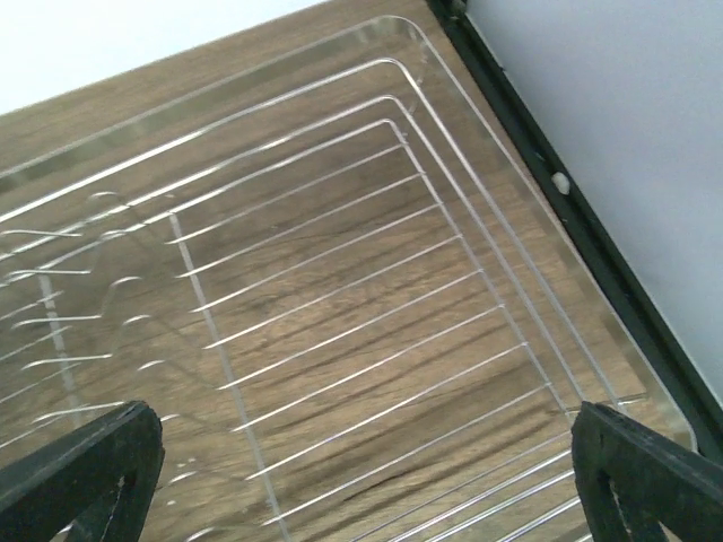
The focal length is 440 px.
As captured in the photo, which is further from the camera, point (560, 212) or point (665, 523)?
point (560, 212)

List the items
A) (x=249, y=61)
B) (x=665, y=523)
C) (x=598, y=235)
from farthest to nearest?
(x=249, y=61) → (x=598, y=235) → (x=665, y=523)

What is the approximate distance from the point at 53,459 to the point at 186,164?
37.5 centimetres

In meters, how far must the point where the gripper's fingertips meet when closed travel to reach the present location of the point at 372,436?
0.231

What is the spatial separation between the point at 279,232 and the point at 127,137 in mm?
190

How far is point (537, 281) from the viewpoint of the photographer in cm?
33.9

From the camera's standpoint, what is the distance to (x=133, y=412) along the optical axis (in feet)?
0.283

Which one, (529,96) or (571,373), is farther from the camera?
(529,96)

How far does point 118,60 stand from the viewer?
43.8 cm

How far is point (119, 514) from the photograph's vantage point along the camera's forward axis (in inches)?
3.23

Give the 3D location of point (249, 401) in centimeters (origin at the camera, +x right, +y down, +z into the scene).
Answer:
(-8.2, 9.7, 32.6)

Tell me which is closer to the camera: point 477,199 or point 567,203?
point 477,199

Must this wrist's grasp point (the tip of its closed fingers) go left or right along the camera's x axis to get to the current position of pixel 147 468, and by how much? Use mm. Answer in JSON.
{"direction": "left", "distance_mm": 45}

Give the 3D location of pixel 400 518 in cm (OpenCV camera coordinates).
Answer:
(2.7, 16.5, 29.1)

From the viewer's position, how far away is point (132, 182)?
1.320 feet

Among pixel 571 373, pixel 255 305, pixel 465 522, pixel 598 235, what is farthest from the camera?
pixel 598 235

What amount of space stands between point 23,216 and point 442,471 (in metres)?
0.422

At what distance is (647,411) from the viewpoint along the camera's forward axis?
0.987ft

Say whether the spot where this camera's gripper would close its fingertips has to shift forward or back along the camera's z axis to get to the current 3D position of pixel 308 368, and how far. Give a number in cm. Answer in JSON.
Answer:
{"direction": "forward", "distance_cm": 23.6}

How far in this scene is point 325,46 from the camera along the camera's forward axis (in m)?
0.438

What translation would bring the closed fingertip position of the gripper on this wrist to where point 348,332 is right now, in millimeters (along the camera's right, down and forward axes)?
(-10, 13, 243)

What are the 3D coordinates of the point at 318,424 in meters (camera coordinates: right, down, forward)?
(-0.030, 0.110, 0.317)

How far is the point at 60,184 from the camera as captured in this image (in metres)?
0.408

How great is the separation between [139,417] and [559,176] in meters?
0.423

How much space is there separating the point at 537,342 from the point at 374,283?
129 mm

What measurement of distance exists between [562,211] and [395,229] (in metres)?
0.164

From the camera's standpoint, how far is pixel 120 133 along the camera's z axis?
16.64 inches
